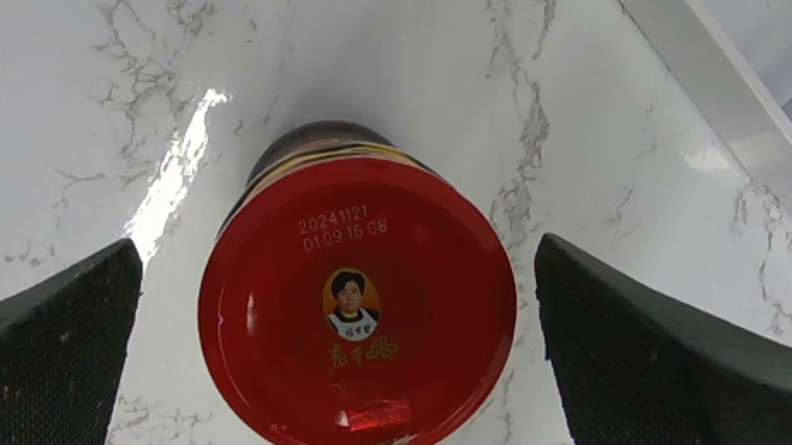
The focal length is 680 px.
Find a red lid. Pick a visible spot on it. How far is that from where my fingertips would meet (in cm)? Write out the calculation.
Where the fingertips would meet: pixel (333, 253), depth ≈ 14.9 cm
Red lid: pixel (356, 303), depth ≈ 13.5 cm
Ahead = object depth - fingertip depth = 13.5 - 14.9 = -1.4 cm
Right of the fingertips ≈ 0.5 cm
Down from the fingertips ≈ 0.8 cm
Straight-line distance = sqrt(ahead^2 + right^2 + down^2) = sqrt((-1.4)^2 + 0.5^2 + 0.8^2) = 1.7 cm
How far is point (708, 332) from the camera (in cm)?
9.1
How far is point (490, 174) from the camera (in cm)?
27.3
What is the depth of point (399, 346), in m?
0.14
